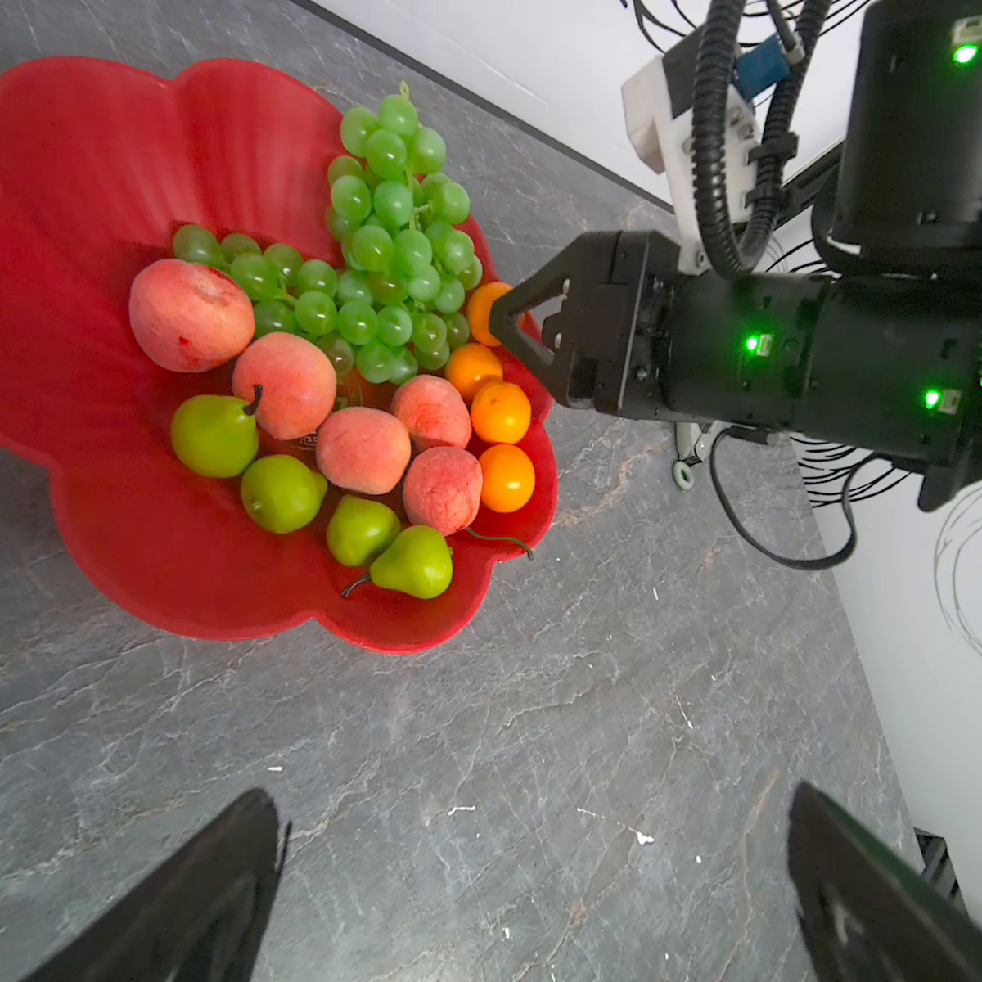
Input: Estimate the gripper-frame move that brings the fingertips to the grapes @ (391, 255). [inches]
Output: 2.6 left; 2.6 up; 8.3 forward
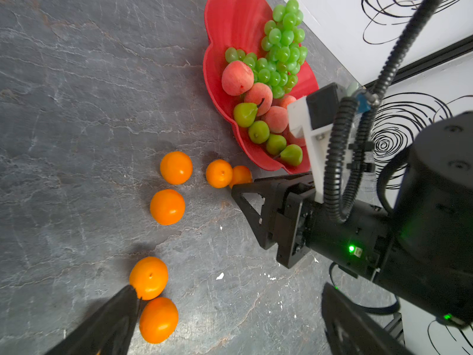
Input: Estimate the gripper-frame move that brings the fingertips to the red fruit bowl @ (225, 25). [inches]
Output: 0.3 left; 5.6 up; 10.8 forward
